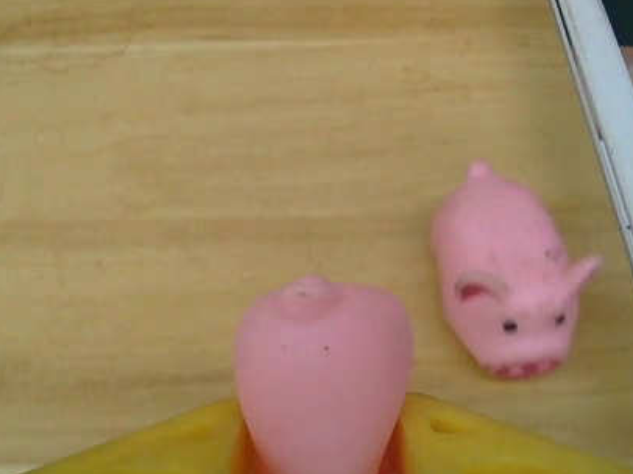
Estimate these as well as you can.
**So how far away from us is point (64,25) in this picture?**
about 21.5 cm

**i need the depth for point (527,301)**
about 13.6 cm

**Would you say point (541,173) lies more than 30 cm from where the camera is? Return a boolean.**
false

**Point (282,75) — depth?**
about 20.1 cm

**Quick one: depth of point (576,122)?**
about 19.0 cm

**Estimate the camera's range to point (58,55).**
about 20.8 cm

